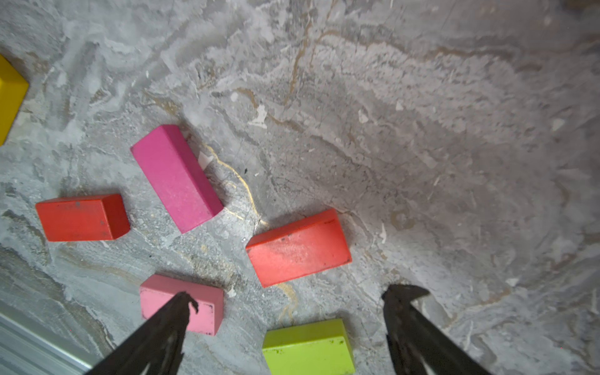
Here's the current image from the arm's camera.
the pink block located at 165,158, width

3.0 centimetres

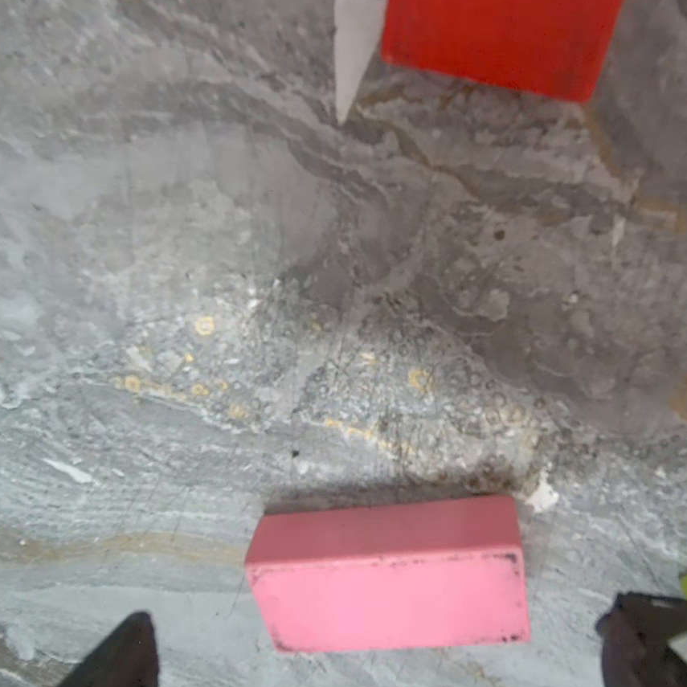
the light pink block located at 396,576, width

3.0 centimetres

